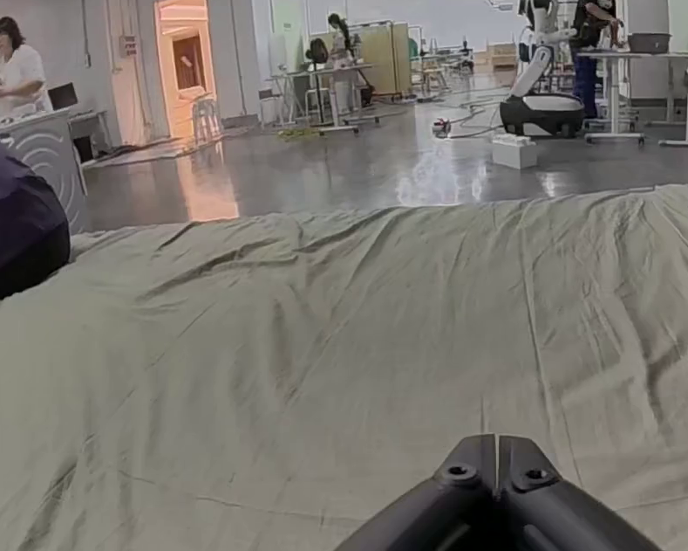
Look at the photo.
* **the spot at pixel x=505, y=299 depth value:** 61cm
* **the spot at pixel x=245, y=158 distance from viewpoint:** 527cm
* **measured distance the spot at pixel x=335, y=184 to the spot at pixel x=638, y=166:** 215cm
